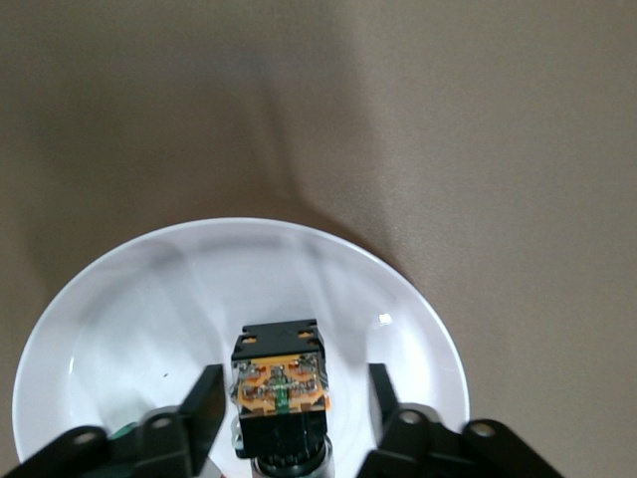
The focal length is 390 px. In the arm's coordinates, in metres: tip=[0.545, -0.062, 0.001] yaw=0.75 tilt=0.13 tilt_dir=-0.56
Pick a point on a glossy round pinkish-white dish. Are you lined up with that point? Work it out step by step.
Glossy round pinkish-white dish: pixel (128, 319)
Going straight down, the gripper lands at: (295, 380)
Gap right in the image ≈ -0.067 m
Gap up in the image ≈ 0.029 m
Image right, in the arm's axes = (cos(yaw), sin(yaw)) = (cos(0.75), sin(0.75)) = (0.732, 0.682)
Image up, in the arm's axes = (-sin(yaw), cos(yaw)) = (-0.682, 0.732)
Move = gap right × image right + gap up × image up = -0.067 × (0.732, 0.682) + 0.029 × (-0.682, 0.732) = (-0.069, -0.024) m
Goal = tip + move = (0.545, -0.062) + (-0.069, -0.024) = (0.476, -0.086) m
Length of the move = √((-0.069)² + (-0.024)²) = 0.073 m
Lined up (within 0.02 m)? 0.073 ≥ 0.02, so no
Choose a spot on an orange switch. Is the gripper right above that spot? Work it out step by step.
Orange switch: pixel (282, 383)
Going straight down, the gripper lands at: (295, 380)
Gap right in the image ≈ -0.005 m
Gap up in the image ≈ 0.014 m
Image right, in the arm's axes = (cos(yaw), sin(yaw)) = (cos(0.75), sin(0.75)) = (0.732, 0.682)
Image up, in the arm's axes = (-sin(yaw), cos(yaw)) = (-0.682, 0.732)
Move = gap right × image right + gap up × image up = -0.005 × (0.732, 0.682) + 0.014 × (-0.682, 0.732) = (-0.013, 0.007) m
Goal = tip + move = (0.545, -0.062) + (-0.013, 0.007) = (0.532, -0.055) m
Length of the move = √((-0.013)² + 0.007²) = 0.015 m
Lined up (within 0.02 m)? 0.015 < 0.02, so yes
